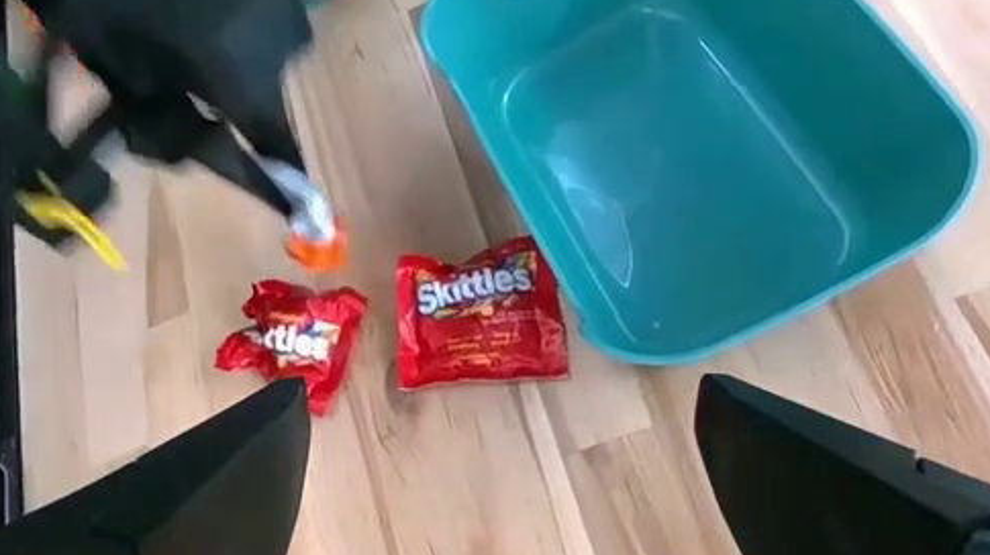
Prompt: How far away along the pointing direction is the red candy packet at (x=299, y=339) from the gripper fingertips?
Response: about 8.6 in

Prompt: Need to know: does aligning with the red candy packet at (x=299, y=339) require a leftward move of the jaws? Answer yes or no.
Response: yes

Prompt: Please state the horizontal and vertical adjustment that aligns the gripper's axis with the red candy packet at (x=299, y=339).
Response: left by 3.5 in and down by 3.6 in

